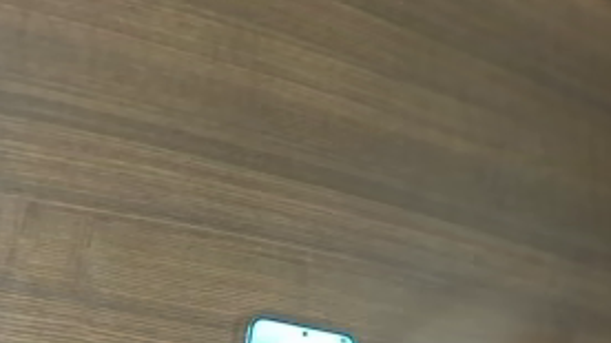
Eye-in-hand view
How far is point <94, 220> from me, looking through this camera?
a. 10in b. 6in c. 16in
c.

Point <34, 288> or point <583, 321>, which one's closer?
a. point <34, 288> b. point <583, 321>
a.

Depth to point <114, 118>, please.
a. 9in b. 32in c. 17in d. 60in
c.

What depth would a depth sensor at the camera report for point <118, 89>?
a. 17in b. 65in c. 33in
a.

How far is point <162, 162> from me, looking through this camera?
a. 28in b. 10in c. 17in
c.

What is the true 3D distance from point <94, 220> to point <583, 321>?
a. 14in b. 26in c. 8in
a.

